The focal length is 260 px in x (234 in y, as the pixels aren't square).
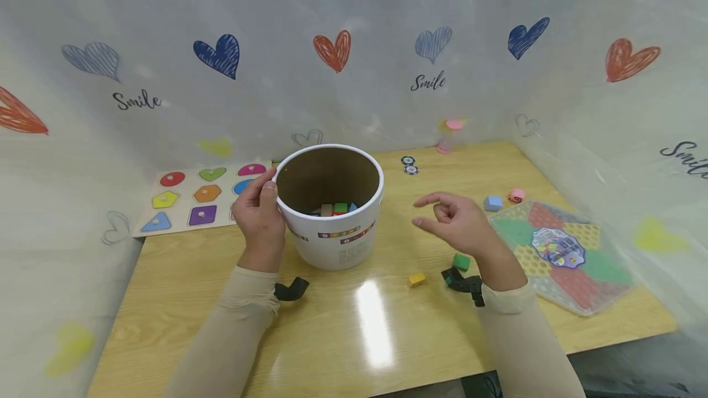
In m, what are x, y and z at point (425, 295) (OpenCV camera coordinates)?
(0.133, 0.210, 0.510)

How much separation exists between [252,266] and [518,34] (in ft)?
2.315

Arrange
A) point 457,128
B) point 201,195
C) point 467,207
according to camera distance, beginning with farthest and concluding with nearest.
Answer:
point 457,128 > point 201,195 > point 467,207

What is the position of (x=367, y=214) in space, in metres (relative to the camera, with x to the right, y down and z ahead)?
(0.016, 0.029, 0.414)

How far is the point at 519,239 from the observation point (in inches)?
22.01

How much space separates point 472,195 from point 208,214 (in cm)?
63.3

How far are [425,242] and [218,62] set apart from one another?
22.15 inches

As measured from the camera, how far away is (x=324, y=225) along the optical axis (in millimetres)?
383

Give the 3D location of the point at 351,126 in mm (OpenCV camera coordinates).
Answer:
(-15, -201, 660)

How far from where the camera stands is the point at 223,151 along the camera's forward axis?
68.4 centimetres

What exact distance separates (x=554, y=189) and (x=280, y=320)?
73.8cm

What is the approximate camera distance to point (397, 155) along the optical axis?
758 millimetres

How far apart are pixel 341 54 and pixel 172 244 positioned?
557 millimetres

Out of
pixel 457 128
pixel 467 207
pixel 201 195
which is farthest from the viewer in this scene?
pixel 457 128

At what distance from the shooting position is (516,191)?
2.092 feet

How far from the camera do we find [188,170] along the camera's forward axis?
69.9 centimetres

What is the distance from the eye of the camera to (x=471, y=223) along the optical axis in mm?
367

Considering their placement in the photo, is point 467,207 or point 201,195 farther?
point 201,195

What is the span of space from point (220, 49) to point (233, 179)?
340mm

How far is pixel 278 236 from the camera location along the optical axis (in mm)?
397

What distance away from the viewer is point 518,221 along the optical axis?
1.949ft
